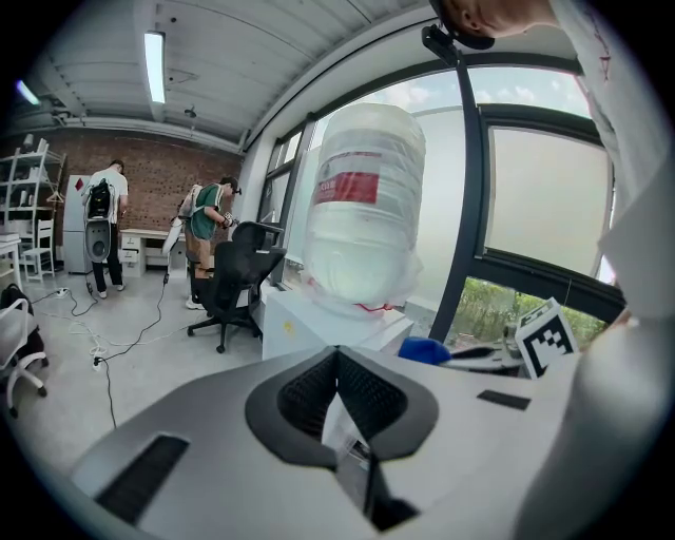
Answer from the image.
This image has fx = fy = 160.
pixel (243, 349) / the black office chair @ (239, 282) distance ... 0.61 m
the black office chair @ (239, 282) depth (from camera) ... 1.02 m
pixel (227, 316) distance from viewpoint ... 1.04 m
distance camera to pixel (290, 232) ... 1.74 m
